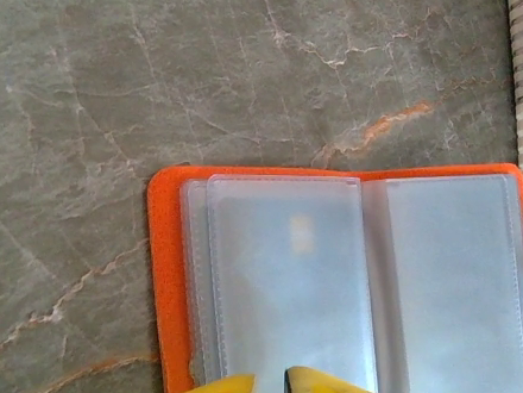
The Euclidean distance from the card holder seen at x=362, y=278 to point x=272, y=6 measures 9.3 centimetres.
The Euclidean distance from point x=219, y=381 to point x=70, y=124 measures 6.7 centimetres.
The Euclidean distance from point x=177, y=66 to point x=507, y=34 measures 23.2 centimetres.
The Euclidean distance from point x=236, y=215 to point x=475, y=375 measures 10.3 centimetres.
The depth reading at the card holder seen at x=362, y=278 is 14.5 centimetres.
